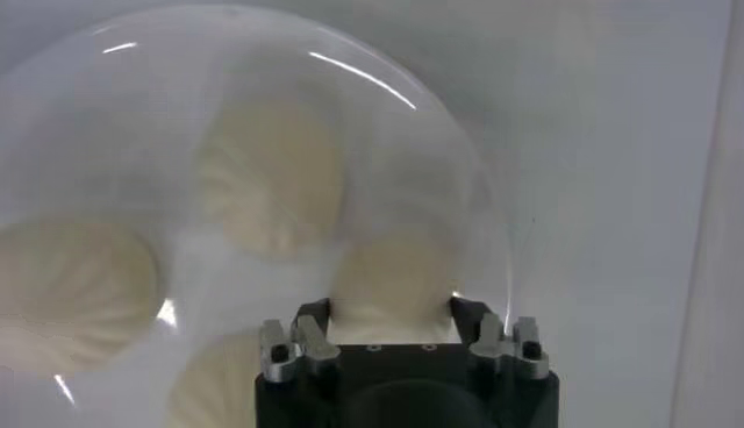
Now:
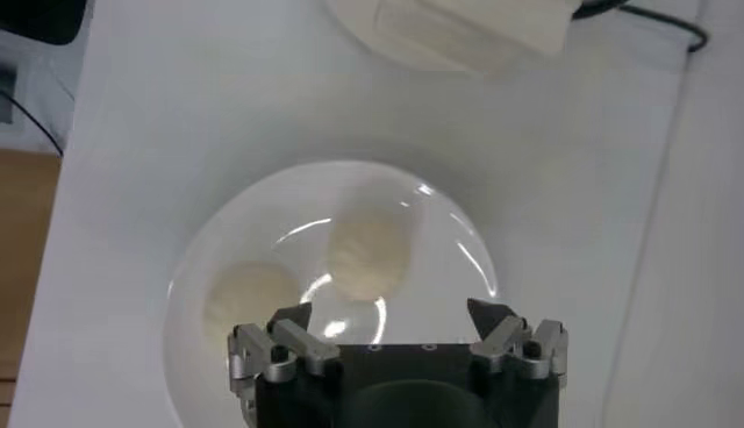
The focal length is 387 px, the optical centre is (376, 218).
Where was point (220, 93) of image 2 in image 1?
out of view
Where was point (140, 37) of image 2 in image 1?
out of view
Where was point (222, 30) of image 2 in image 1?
out of view
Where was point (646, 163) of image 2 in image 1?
out of view
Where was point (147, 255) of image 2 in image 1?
out of view
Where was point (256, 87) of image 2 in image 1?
out of view
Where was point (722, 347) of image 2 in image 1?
out of view
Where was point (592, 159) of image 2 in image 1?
out of view
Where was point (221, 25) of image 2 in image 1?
out of view
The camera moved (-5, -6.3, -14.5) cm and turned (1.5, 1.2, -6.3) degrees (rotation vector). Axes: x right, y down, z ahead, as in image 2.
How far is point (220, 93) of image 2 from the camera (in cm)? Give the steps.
Same point in image 1: out of view, so can't triangulate
Depth by eye ≈ 33.4 cm
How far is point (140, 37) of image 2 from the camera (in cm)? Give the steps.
Same point in image 1: out of view, so can't triangulate
Depth by eye ≈ 31.8 cm
